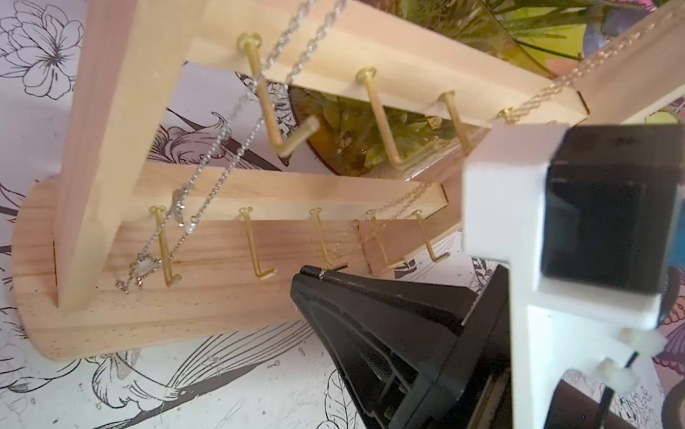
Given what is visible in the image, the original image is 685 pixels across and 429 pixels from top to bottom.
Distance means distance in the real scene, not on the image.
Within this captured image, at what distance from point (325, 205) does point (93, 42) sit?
129 mm

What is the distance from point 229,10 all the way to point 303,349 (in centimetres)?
22.0

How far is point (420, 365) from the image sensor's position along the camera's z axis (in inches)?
5.59

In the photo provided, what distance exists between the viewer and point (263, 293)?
0.259 m

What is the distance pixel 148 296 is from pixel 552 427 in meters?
0.194

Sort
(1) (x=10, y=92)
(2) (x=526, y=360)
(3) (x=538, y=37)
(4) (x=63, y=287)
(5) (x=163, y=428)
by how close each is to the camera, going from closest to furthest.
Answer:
(2) (x=526, y=360), (4) (x=63, y=287), (5) (x=163, y=428), (1) (x=10, y=92), (3) (x=538, y=37)

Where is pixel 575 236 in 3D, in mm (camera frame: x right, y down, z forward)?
(53, 5, 99)

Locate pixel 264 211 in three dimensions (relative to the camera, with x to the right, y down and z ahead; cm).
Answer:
(-3.8, -0.1, 19.5)

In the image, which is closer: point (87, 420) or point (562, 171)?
point (562, 171)

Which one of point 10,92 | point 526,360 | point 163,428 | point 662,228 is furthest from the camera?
point 10,92

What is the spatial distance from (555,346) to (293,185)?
0.411 feet

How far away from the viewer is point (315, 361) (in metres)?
0.276

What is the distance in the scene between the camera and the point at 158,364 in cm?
21.6

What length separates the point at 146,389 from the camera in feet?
0.684

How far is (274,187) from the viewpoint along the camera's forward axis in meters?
0.192

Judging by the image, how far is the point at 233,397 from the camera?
23.4 cm

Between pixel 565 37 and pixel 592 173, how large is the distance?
198mm

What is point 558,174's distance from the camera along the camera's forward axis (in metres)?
0.096

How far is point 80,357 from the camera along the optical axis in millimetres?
190

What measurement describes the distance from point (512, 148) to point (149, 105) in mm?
88

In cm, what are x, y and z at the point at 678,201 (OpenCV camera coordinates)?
(6.8, -0.2, 8.9)

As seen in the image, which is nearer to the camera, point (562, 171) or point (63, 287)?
point (562, 171)

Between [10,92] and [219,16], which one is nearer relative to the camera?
[219,16]
